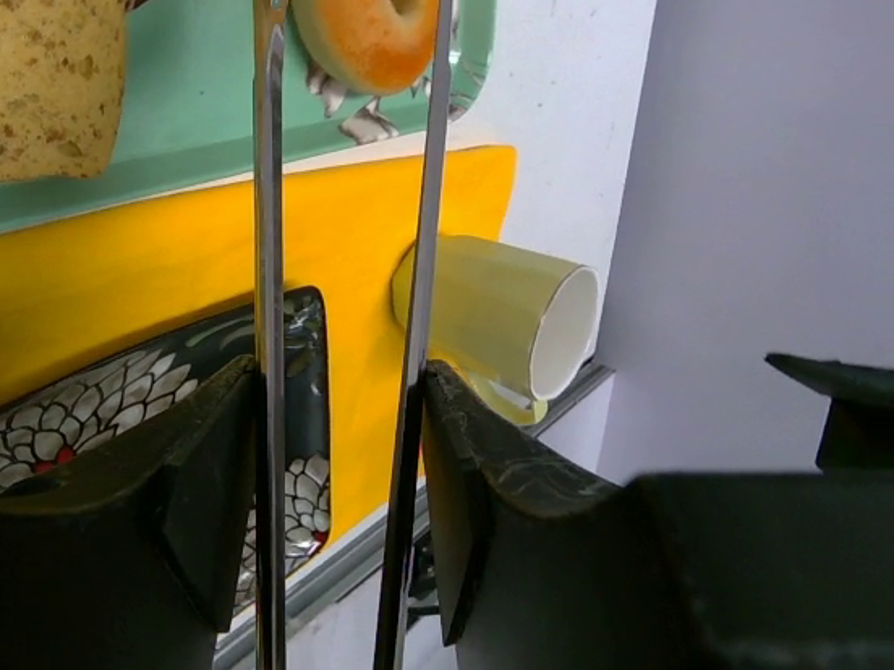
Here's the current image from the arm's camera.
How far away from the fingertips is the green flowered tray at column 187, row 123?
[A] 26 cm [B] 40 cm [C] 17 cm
[C]
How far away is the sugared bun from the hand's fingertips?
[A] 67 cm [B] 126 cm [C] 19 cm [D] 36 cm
[C]
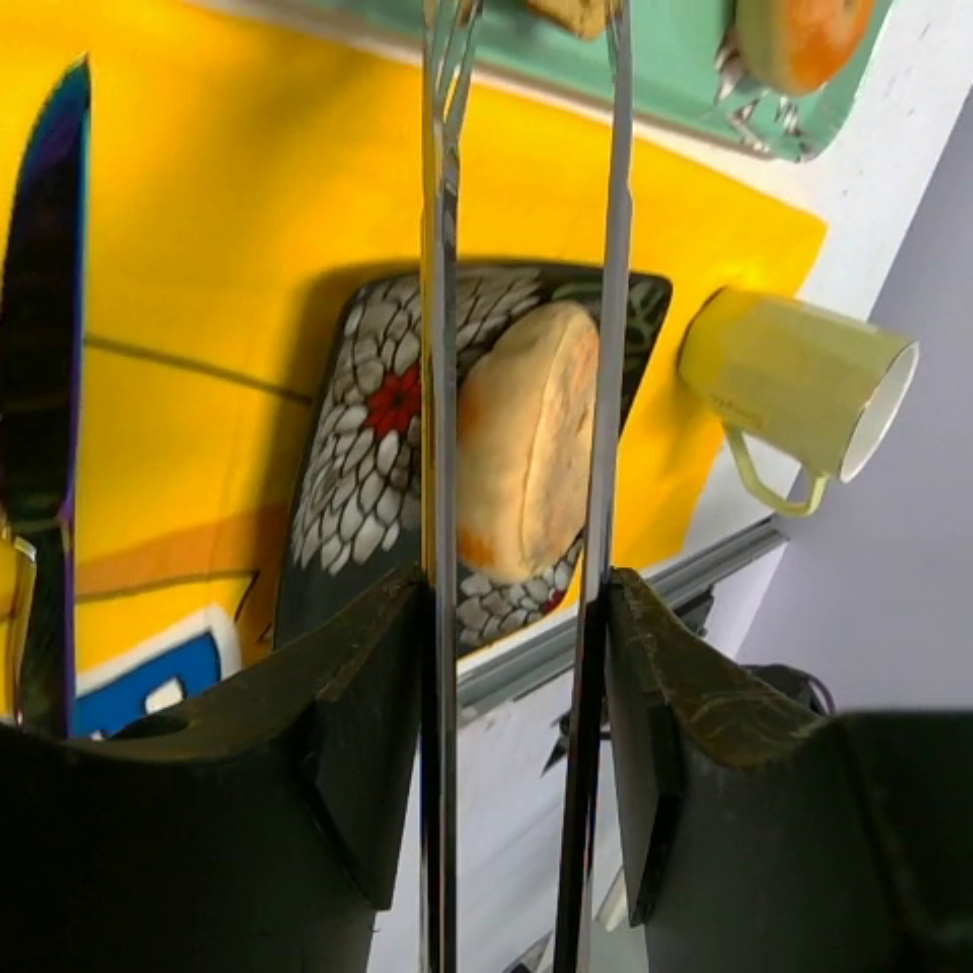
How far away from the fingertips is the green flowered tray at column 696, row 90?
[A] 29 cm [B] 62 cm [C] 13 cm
[A]
